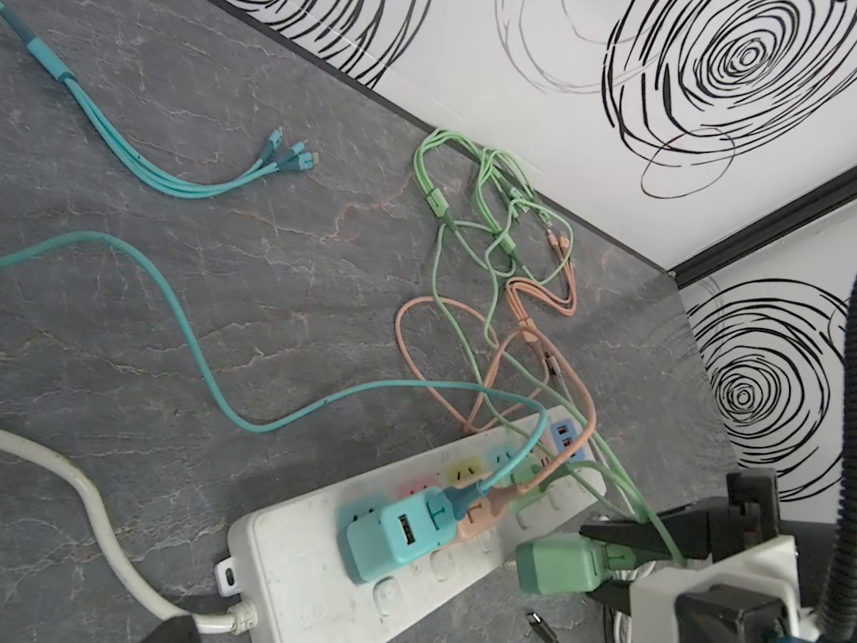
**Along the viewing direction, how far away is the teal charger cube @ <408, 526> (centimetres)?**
roughly 24.2 cm

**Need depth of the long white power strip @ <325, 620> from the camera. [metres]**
roughly 0.243 m

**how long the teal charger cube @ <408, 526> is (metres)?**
roughly 0.055 m

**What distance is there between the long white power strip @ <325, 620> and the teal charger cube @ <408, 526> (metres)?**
roughly 0.056 m

